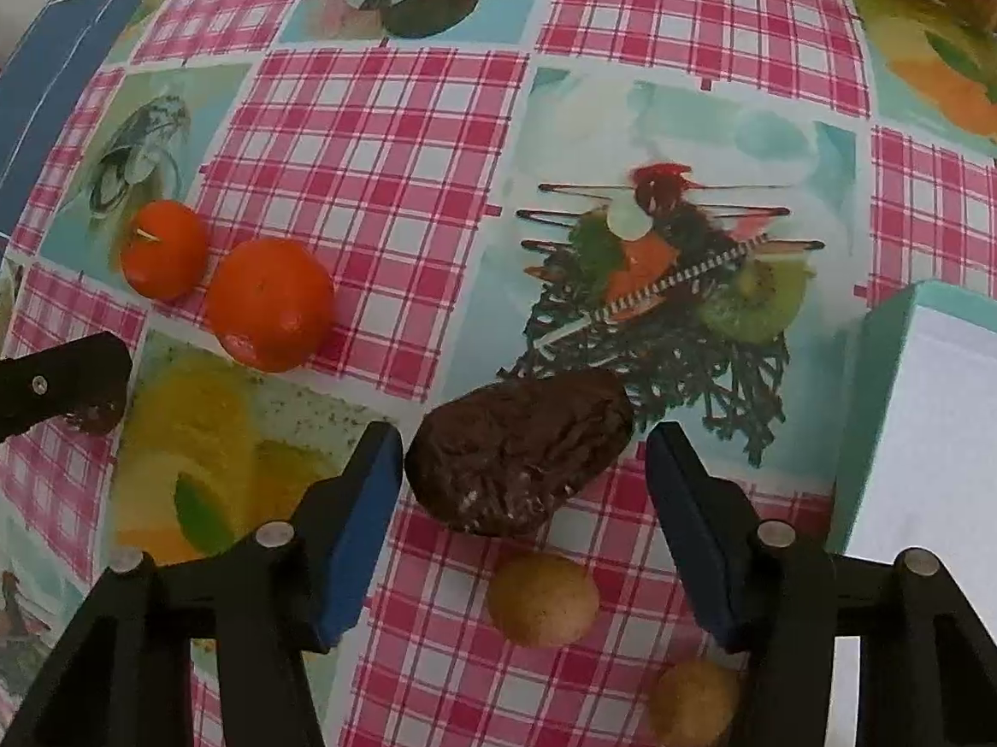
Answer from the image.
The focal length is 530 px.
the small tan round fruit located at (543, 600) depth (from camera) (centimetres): 10.6
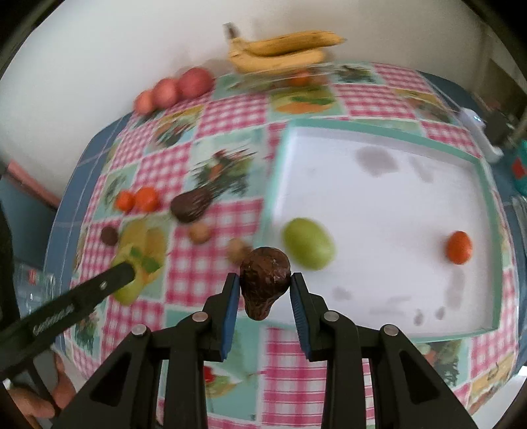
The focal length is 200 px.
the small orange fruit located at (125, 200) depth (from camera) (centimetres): 26.2
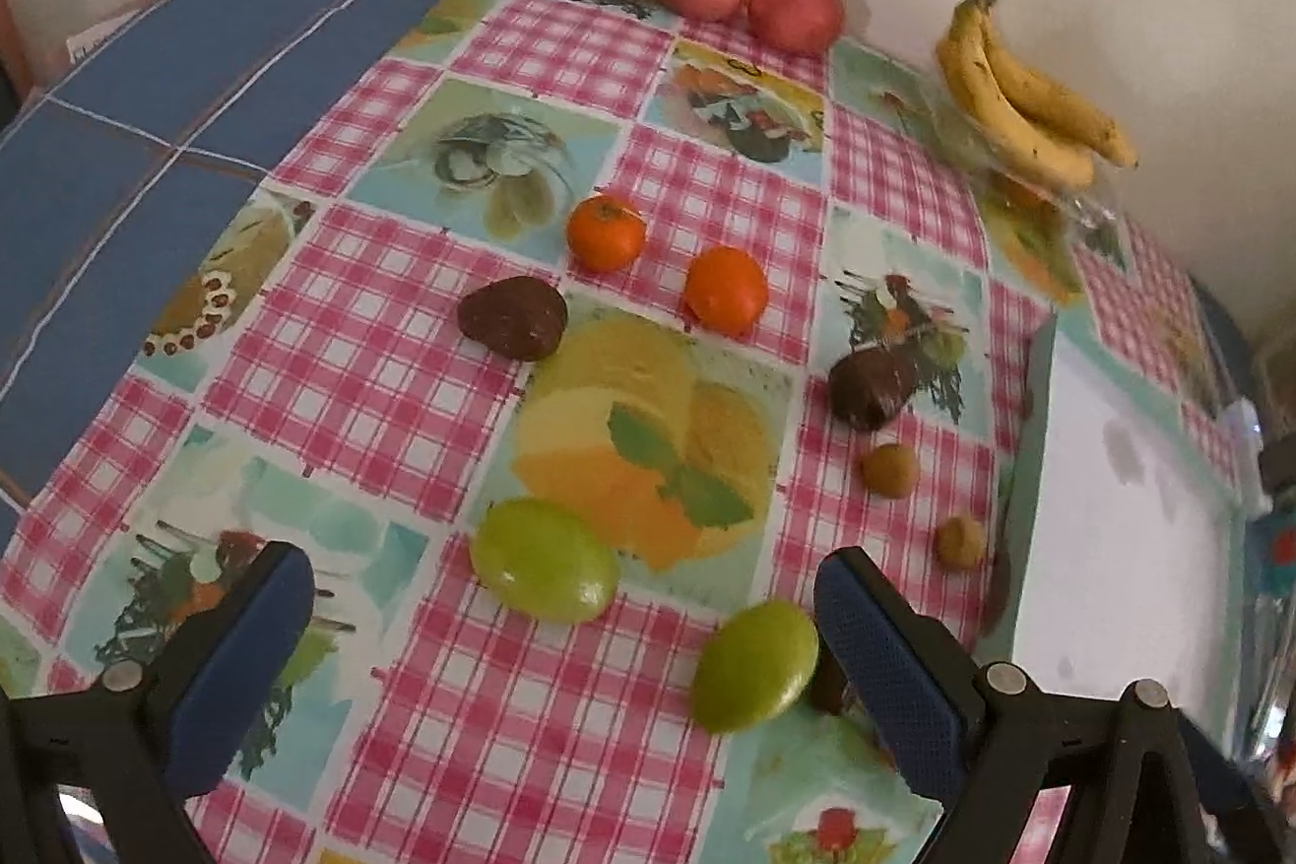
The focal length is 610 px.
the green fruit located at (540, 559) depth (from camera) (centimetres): 18.6
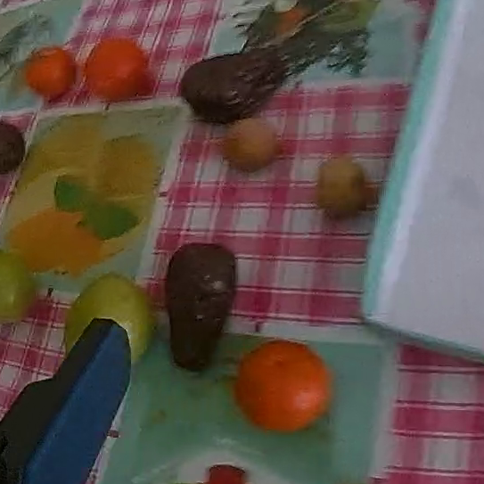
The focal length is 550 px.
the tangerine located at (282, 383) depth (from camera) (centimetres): 18.8
